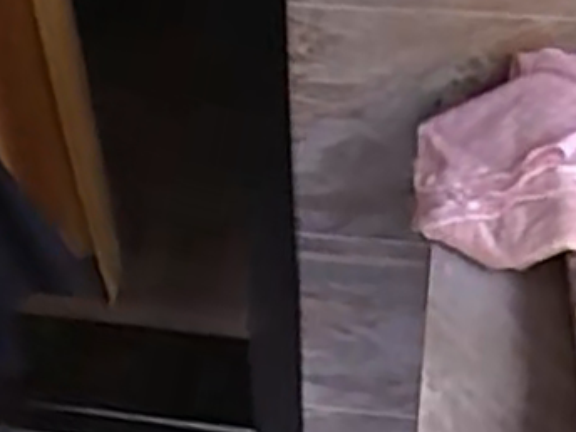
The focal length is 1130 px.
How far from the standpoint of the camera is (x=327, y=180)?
3.971 ft

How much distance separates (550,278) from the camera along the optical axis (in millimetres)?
877

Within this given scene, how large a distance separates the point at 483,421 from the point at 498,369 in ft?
0.17

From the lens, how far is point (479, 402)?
823 mm

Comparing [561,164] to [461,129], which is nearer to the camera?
[561,164]

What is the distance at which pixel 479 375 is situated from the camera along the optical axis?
2.771 ft

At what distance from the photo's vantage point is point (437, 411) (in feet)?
2.67

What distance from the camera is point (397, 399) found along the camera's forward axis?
1.40 meters

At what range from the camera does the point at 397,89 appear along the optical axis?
3.650ft

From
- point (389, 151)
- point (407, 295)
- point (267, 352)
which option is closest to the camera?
point (389, 151)

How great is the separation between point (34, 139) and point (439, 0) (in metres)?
0.74

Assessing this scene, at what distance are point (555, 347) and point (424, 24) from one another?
36.6 cm

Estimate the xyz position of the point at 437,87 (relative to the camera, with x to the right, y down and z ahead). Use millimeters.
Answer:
(146, -125, 1105)

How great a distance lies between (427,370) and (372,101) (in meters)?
0.36

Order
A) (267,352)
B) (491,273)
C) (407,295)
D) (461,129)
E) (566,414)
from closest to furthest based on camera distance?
(566,414), (491,273), (461,129), (407,295), (267,352)

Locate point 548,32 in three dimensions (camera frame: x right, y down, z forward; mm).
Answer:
(239, -168, 1040)

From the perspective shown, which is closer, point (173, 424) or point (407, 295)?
point (407, 295)

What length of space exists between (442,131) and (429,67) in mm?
99

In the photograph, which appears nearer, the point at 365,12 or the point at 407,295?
the point at 365,12

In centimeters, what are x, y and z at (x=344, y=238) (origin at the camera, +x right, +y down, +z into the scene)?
(6.3, 2.5, 125.8)

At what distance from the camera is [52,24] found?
1.53 m

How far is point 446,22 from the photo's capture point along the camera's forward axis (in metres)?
1.07

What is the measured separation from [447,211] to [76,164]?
0.83 meters
